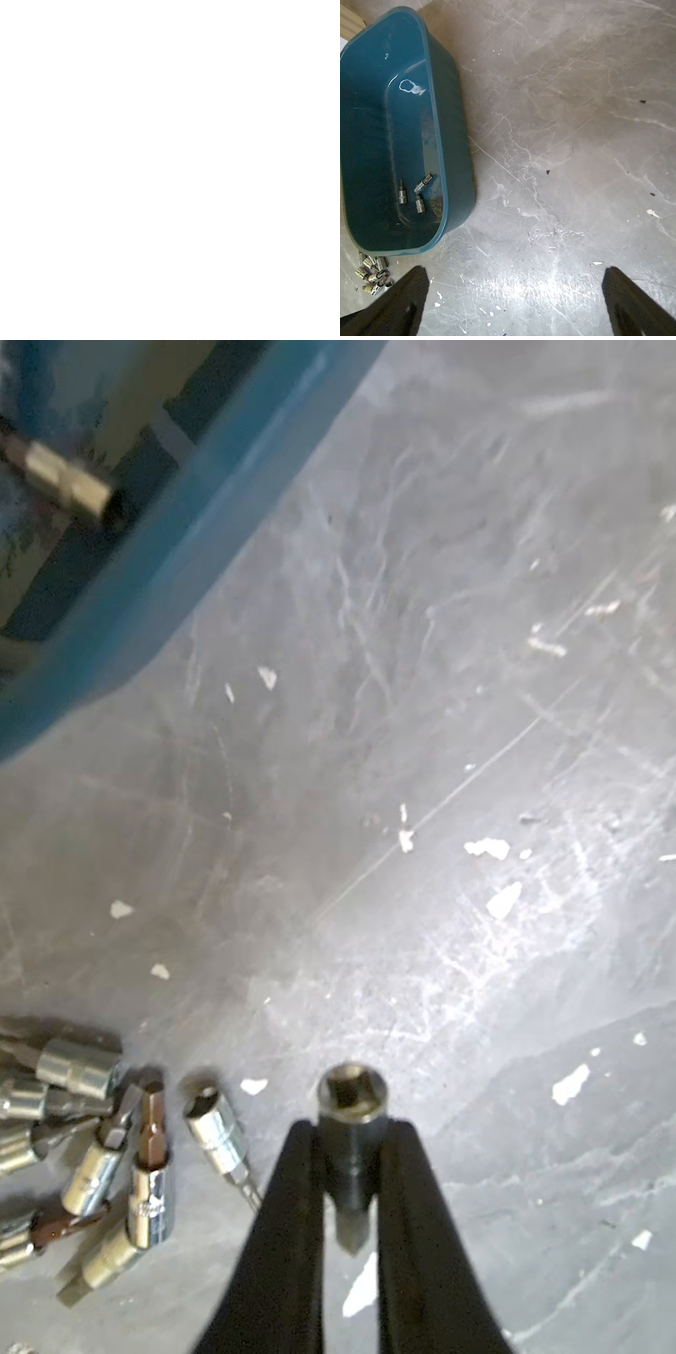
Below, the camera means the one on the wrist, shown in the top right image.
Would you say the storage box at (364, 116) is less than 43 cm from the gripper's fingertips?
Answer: Yes.
